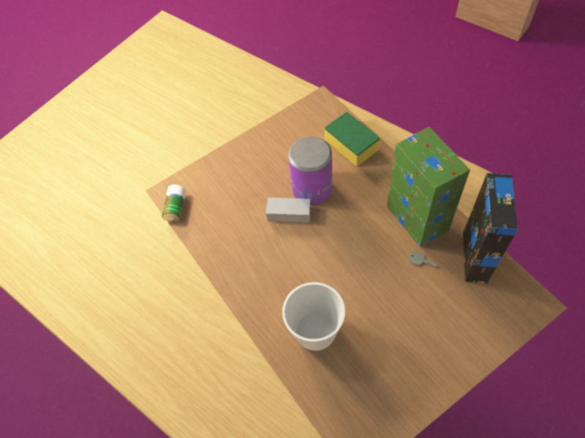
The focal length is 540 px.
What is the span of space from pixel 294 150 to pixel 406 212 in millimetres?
214

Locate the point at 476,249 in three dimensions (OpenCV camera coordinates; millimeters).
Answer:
(277, 46, 815)

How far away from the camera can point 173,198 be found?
0.973 metres

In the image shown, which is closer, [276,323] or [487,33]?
[276,323]

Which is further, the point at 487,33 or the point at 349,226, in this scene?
the point at 487,33

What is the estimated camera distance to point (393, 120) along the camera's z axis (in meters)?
1.921

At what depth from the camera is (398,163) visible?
33.23 inches

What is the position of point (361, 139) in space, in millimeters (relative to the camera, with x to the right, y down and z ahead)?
(128, -149, 1006)

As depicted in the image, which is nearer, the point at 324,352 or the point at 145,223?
the point at 324,352

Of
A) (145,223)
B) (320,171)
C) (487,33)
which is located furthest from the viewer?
(487,33)

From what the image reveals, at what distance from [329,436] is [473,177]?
523mm

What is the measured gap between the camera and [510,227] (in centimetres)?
73.3

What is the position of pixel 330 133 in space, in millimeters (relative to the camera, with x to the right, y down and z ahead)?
(72, -161, 1021)

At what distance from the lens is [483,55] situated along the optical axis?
2.055m

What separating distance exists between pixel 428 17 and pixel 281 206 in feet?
5.169

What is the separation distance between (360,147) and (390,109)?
1012 mm

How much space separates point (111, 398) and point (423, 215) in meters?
1.065

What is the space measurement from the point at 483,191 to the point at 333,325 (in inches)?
12.12

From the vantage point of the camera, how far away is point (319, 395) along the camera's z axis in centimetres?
80.7

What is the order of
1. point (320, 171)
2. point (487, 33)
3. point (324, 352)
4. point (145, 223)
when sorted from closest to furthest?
point (324, 352) < point (320, 171) < point (145, 223) < point (487, 33)

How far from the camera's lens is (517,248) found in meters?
1.628

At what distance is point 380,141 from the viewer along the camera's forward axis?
3.437ft

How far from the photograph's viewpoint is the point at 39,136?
1120mm
